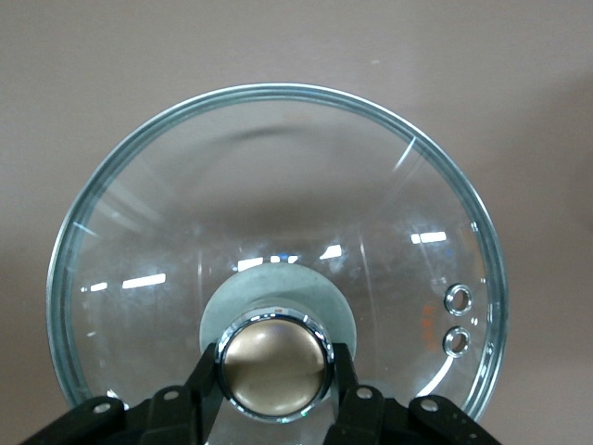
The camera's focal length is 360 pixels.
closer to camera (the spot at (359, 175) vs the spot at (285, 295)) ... the spot at (285, 295)
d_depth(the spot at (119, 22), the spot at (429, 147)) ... 6.1cm
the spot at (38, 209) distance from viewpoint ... 27.1cm
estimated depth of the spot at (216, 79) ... 25.9cm
